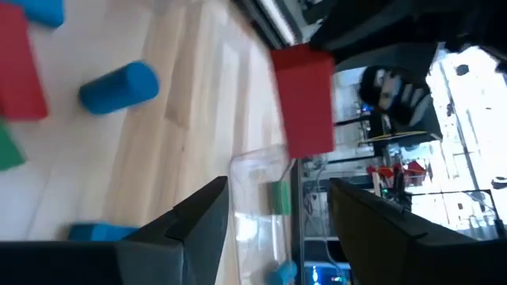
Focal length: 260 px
L/R of the red block at <303, 64> w.r.t. gripper = Right
tool tip to the blue cylinder at <125, 87> along axis = 9.0 centimetres
gripper advance needed to reach the green block at <11, 157> = 4.4 centimetres
TCP correction for the blue cylinder at <125, 87> = Left by 10.8 centimetres, up by 2.9 centimetres
fingertip plane to the red block at <303, 64> = 3.8 centimetres
the green block at <11, 157> lateral side relative to the gripper = Left
